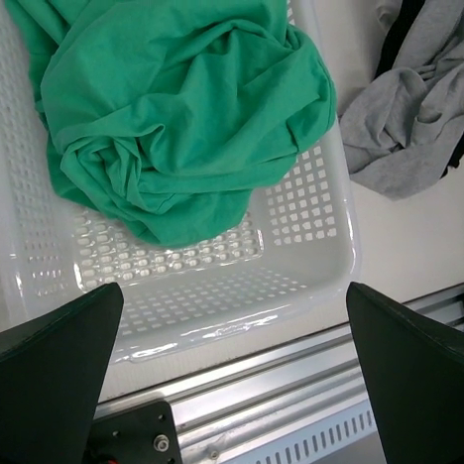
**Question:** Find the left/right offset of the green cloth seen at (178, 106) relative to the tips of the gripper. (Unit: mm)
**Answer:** left by 40 mm

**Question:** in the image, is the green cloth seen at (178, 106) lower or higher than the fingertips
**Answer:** higher

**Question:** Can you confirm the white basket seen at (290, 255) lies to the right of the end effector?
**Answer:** yes

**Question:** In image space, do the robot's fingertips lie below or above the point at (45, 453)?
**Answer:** above

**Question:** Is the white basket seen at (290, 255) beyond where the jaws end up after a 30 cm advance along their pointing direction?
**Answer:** no

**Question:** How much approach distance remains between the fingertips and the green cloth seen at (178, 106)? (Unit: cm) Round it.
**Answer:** approx. 17 cm

